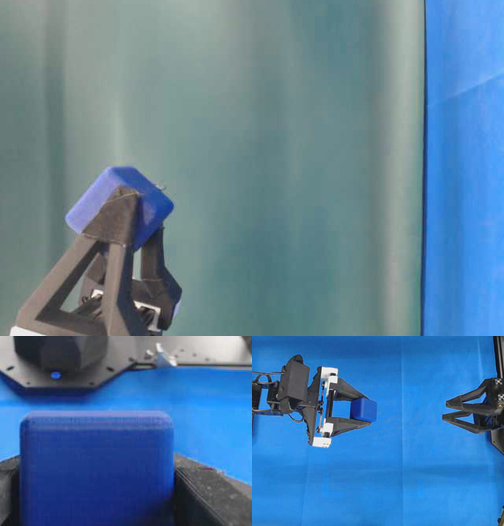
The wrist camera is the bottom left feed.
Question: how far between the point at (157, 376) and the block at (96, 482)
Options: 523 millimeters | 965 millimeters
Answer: 523 millimeters

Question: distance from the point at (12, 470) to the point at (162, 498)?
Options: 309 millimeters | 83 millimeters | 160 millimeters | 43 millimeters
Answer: 43 millimeters

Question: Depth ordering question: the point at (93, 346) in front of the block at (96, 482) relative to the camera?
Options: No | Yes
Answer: No

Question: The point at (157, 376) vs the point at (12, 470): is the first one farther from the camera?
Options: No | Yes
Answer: Yes

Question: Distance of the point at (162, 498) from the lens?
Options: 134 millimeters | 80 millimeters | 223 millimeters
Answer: 134 millimeters

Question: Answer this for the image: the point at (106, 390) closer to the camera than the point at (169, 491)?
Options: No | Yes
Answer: No

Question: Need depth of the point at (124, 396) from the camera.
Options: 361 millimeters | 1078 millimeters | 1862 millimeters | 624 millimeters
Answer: 624 millimeters

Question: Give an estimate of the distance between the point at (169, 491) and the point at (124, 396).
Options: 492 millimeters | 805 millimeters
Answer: 492 millimeters

